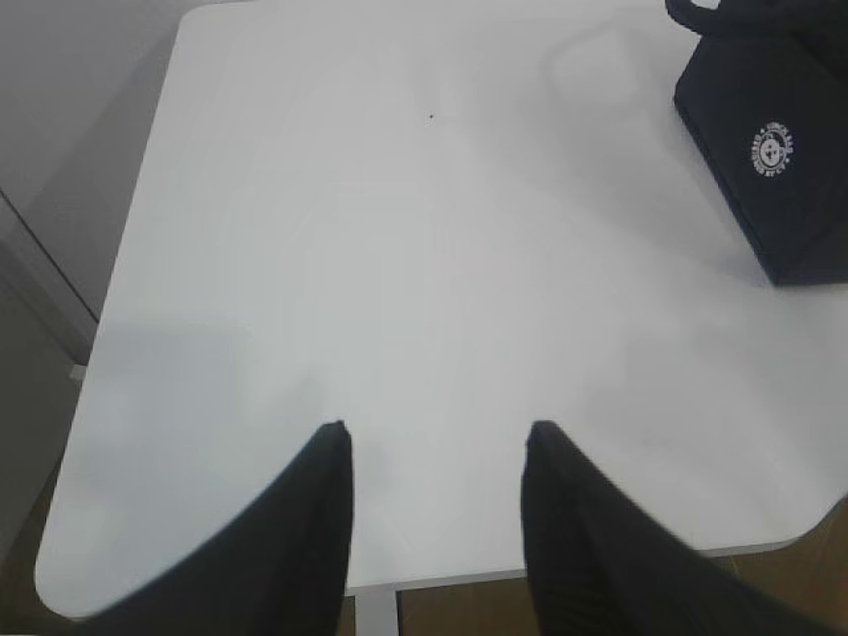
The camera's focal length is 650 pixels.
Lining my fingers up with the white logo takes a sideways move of 22.0 cm right.
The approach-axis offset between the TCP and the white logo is 33.4 cm.
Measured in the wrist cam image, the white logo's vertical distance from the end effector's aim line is 1.4 cm up.
